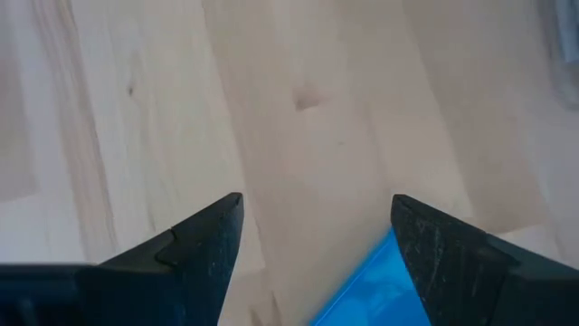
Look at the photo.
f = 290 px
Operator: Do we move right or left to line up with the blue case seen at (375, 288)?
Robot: Right.
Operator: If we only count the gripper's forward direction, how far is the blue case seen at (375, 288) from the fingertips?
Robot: ~0.043 meters.
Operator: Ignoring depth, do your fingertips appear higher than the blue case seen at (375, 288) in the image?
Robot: Yes.
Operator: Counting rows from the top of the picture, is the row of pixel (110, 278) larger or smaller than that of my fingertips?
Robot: Larger.
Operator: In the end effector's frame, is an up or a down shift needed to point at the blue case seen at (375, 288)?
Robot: Down.
